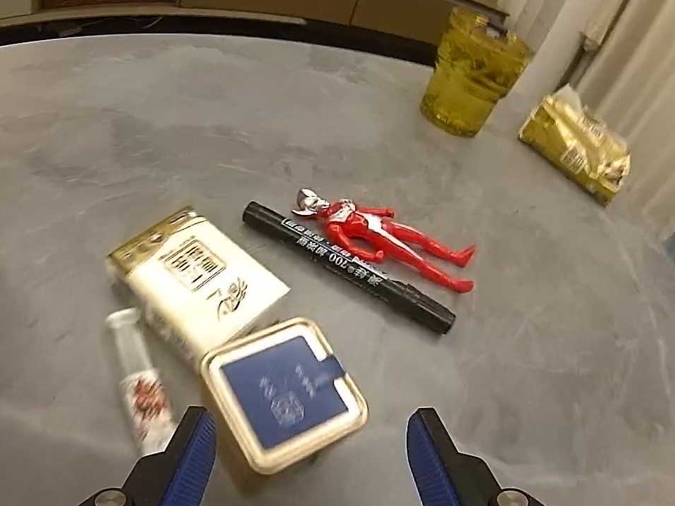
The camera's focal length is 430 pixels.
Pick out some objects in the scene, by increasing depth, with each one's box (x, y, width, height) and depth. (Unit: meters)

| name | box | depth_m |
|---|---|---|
| blue square tin | [201, 319, 167, 156] | 0.147 |
| small glass vial | [106, 308, 69, 147] | 0.171 |
| black marker pen | [242, 201, 214, 134] | 0.234 |
| red toy figure | [292, 189, 184, 104] | 0.254 |
| yellow glass cup | [420, 7, 111, 130] | 0.321 |
| gold snack package | [519, 88, 112, 117] | 0.390 |

